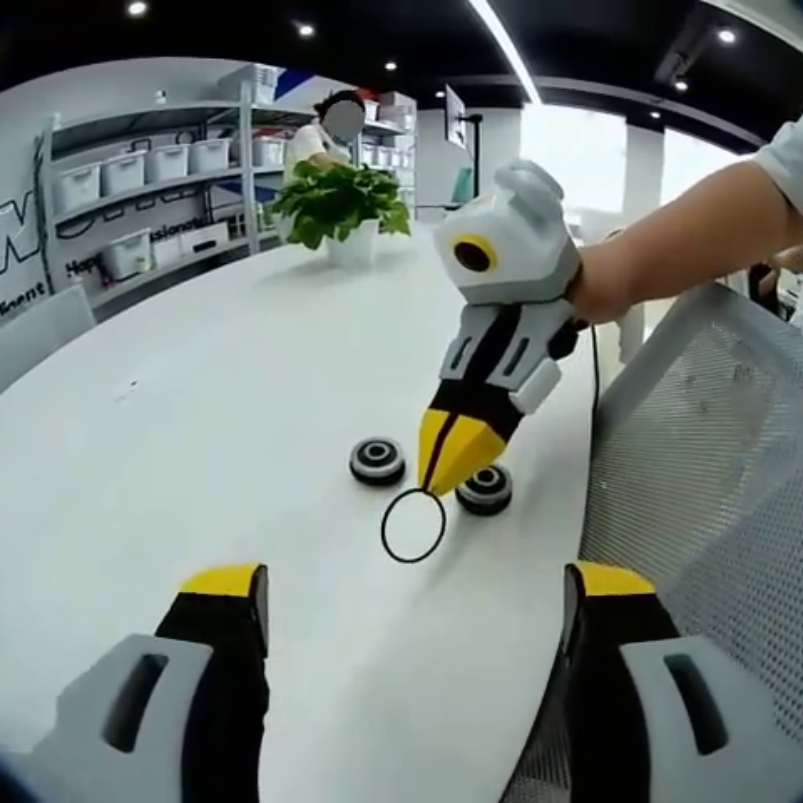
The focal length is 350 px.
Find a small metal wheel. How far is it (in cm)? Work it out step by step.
Location: (484, 494)
Opposite edges: (466, 509), (510, 475)
Size in pixels = √((510 - 466)² + (509 - 475)²) = 56 px
Actual size ≈ 4.1 cm
Depth = focal length × actual size / size in pixels = 350 × 4.1 / 56 = 25.6 cm
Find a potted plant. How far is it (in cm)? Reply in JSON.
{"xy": [340, 204], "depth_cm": 73.6}
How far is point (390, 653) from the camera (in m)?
0.165
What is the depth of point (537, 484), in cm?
27.3
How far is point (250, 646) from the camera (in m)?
0.064
